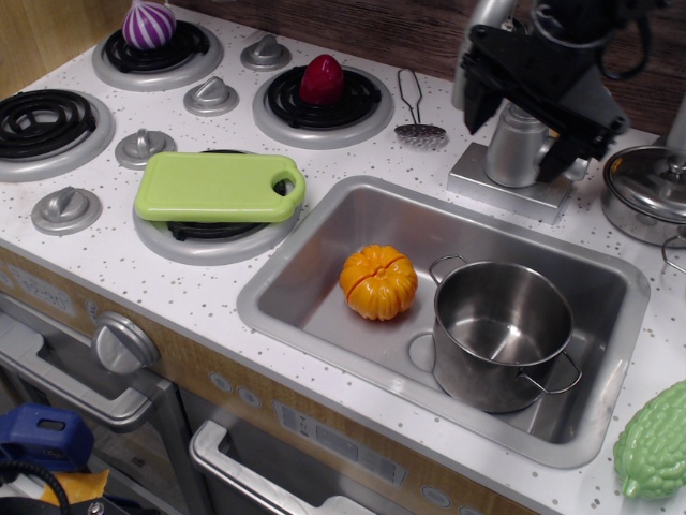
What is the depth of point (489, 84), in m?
0.374
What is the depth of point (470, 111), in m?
0.401
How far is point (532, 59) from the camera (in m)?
0.338
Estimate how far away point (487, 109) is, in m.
0.406
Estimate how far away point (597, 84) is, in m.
0.352
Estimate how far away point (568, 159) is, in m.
0.368
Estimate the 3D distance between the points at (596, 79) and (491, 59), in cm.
5.8
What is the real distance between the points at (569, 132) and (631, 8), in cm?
8.4
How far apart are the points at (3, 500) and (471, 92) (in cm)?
31.6
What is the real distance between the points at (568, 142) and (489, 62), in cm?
6.4
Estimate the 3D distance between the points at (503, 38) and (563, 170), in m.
0.083
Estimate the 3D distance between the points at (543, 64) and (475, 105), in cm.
6.3
